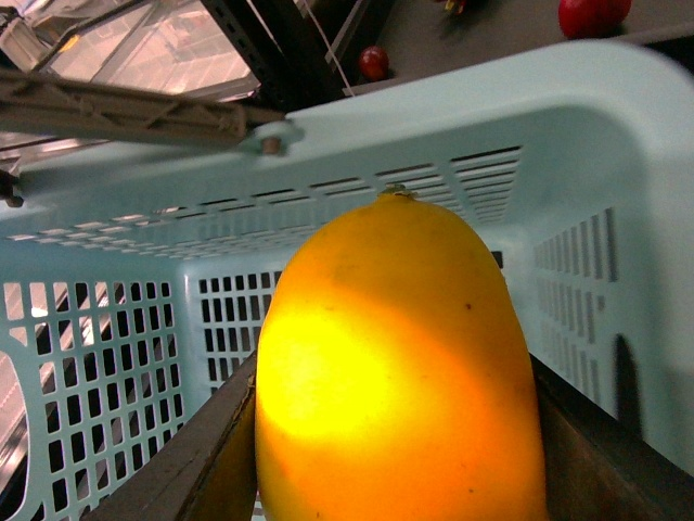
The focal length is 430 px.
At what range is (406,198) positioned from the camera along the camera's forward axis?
0.094 meters

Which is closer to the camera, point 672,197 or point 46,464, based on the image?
point 672,197

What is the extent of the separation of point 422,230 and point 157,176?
124mm

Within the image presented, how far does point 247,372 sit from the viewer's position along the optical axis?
8.5cm

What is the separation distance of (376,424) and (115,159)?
0.507 ft

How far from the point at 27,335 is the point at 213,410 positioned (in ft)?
0.894

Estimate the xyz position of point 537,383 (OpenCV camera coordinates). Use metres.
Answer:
(0.034, 0.021, 0.077)

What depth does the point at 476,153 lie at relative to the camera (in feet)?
0.505

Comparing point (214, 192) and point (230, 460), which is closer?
point (230, 460)

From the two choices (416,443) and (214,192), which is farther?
(214,192)

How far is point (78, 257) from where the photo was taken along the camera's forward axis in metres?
0.301

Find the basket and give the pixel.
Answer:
[607,164]

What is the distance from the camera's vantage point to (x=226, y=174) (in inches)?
6.41

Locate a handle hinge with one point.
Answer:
[131, 113]

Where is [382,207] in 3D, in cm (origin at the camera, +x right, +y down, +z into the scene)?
(0.7, -1.2, 8.9)

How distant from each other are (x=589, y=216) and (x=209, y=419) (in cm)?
15.3

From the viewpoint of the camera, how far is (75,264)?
300mm

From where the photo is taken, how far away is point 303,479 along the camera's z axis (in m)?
0.071

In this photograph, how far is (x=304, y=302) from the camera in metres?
0.077

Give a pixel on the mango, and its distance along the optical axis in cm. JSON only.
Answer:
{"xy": [397, 358], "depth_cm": 6.9}
